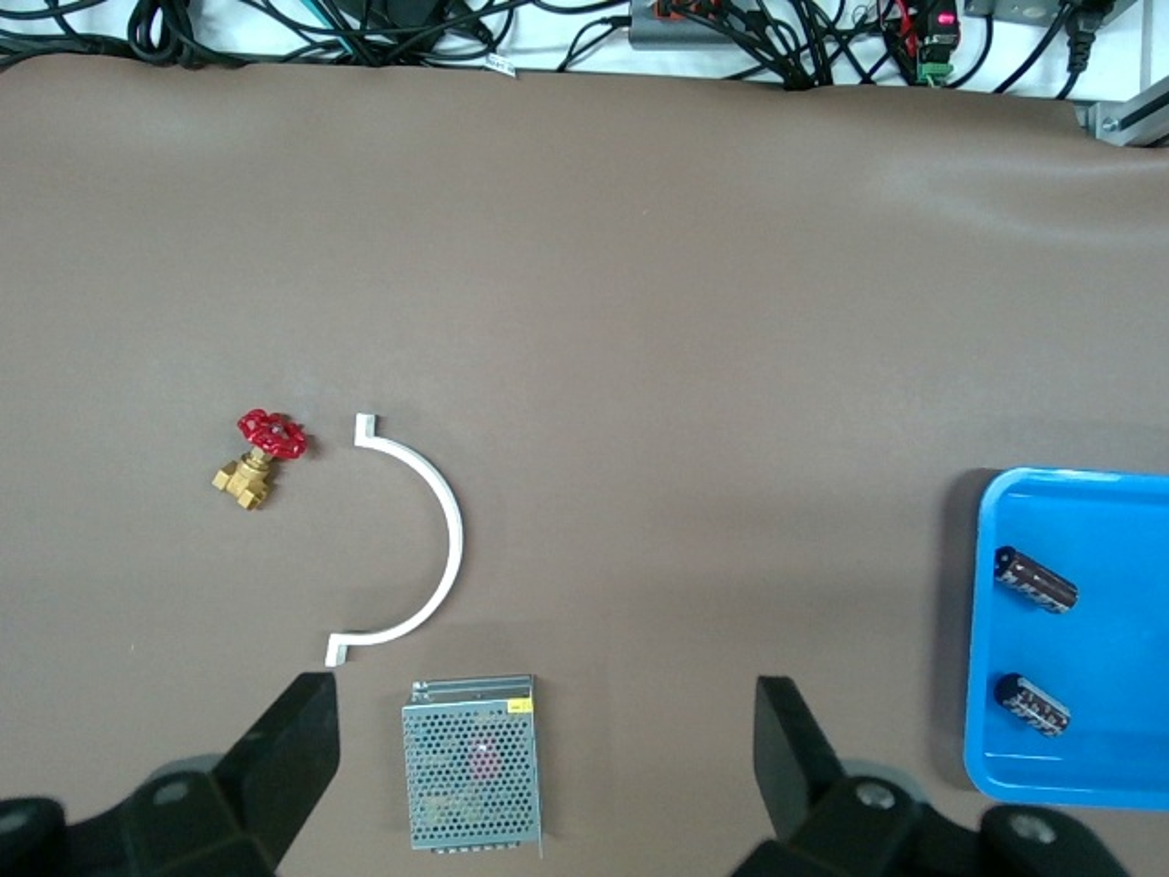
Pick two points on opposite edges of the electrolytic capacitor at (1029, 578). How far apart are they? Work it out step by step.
Real span ≈ 6.8 cm
Endpoints: (996, 558), (1073, 604)
Apparent span = √((1073 − 996)² + (604 − 558)²) = 90 px
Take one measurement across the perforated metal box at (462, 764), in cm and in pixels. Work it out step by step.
Real span ≈ 9.9 cm
Endpoints: (405, 768), (536, 761)
Apparent span = √((536 − 405)² + (768 − 761)²) = 131 px
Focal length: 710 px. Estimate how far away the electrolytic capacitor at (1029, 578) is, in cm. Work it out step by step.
Distance = focal length × real span / apparent span = 710 × 6.8 / 90 = 53.6 cm
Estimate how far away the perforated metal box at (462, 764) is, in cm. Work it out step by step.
Distance = focal length × real span / apparent span = 710 × 9.9 / 131 = 53.7 cm
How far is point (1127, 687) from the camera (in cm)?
58.2
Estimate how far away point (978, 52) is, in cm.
58.8
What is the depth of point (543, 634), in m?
0.57
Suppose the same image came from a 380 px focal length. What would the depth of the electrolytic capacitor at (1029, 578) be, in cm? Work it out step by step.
Distance = focal length × real span / apparent span = 380 × 6.8 / 90 = 28.7 cm
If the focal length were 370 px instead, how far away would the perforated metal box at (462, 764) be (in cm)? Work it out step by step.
Distance = focal length × real span / apparent span = 370 × 9.9 / 131 = 28.0 cm
